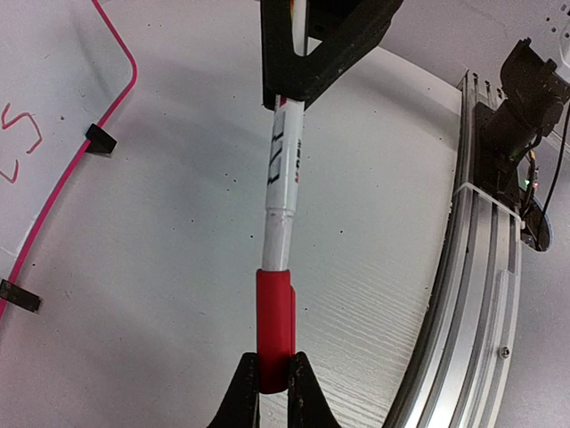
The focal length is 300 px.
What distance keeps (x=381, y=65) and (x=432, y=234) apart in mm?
295

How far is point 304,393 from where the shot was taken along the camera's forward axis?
0.221 ft

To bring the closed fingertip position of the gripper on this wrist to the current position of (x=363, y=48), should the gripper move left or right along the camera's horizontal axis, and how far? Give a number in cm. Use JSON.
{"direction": "right", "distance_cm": 3.5}

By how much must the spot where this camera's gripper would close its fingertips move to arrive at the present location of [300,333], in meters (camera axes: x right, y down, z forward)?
(0.016, 0.036, 0.108)

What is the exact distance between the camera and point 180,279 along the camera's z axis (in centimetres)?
21.0

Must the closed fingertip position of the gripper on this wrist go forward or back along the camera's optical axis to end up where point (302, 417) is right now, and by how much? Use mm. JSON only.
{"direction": "back", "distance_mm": 35}

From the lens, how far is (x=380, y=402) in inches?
7.05

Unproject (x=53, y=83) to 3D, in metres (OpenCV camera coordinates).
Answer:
(-0.187, -0.104, 0.191)

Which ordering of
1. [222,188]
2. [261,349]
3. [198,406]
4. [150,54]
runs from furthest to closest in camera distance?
[150,54] > [222,188] > [198,406] > [261,349]

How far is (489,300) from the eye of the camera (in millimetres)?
222

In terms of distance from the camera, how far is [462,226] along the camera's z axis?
266mm

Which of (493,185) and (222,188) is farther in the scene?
(493,185)

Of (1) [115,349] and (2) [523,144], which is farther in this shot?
(2) [523,144]

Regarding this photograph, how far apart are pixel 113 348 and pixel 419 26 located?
60.2 centimetres

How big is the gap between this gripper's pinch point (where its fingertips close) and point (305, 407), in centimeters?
3.3

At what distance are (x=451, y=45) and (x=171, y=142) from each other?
484 millimetres

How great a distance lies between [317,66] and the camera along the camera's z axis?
0.096m

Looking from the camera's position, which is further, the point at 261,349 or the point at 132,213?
the point at 132,213

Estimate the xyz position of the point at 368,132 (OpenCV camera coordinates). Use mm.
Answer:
(103, -86, 325)

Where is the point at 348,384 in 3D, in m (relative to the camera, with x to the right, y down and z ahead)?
(0.050, 0.124, 0.185)

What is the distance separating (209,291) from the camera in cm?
20.9

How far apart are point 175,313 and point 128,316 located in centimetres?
3.5

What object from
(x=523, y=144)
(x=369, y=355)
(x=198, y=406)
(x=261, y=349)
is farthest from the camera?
(x=523, y=144)

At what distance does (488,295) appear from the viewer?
0.224m

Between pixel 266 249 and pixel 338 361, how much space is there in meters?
0.145

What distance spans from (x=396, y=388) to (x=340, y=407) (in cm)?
4.6

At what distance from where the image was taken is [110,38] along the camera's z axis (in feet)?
0.796
